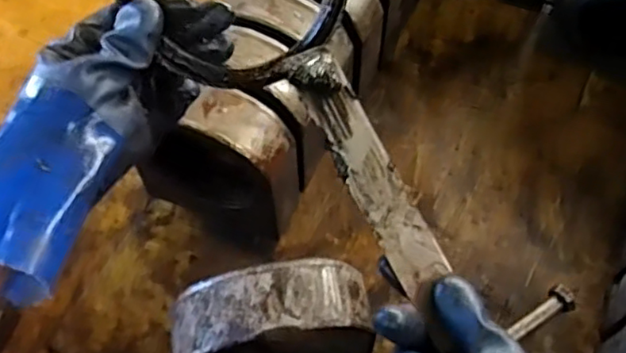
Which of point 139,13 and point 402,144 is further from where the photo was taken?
point 402,144

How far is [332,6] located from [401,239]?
17.3cm

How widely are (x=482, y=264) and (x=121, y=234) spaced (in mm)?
560

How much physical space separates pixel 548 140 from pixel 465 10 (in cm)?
34.6

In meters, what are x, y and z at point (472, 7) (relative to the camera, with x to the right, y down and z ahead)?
(0.332, -0.352, 1.238)

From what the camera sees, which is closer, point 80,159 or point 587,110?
point 80,159

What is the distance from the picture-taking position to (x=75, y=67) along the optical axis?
0.390m

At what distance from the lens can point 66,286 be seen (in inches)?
36.68

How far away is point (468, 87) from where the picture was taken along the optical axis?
1.142 m

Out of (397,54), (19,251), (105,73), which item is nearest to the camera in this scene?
(19,251)

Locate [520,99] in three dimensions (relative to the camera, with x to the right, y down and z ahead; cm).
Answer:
(39.2, -14.5, 111.9)

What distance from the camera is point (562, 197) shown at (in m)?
1.004

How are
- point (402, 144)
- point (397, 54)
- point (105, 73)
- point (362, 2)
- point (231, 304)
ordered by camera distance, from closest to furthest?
1. point (105, 73)
2. point (231, 304)
3. point (362, 2)
4. point (402, 144)
5. point (397, 54)

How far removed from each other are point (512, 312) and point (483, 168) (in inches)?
10.11

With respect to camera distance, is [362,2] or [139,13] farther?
[362,2]

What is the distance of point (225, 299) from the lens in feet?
2.159

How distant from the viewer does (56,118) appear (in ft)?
1.260

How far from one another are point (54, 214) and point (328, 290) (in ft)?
1.177

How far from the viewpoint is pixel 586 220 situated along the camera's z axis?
989 millimetres

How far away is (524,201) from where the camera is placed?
998 mm

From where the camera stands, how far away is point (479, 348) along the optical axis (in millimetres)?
355

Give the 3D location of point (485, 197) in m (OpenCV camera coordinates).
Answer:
(0.289, 0.036, 1.007)

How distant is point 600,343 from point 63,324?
770 millimetres
